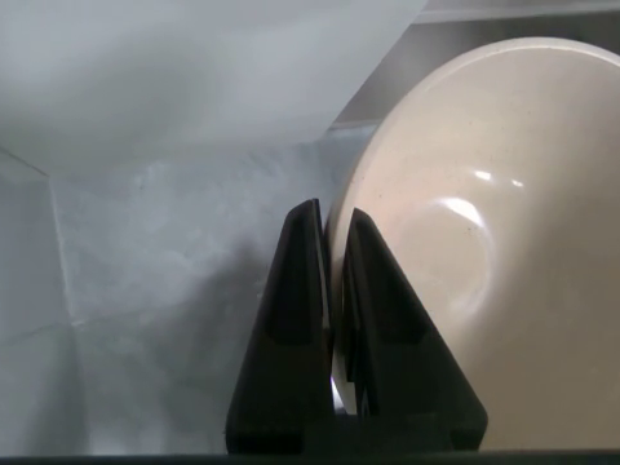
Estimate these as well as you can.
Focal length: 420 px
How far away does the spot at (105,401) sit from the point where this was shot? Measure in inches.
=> 25.8 inches
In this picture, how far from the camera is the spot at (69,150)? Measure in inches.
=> 18.7 inches
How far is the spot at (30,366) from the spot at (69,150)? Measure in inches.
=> 10.5 inches
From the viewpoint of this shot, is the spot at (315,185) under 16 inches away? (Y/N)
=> N
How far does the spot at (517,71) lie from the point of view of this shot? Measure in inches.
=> 5.0 inches
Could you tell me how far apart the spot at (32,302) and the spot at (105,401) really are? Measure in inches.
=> 8.6 inches
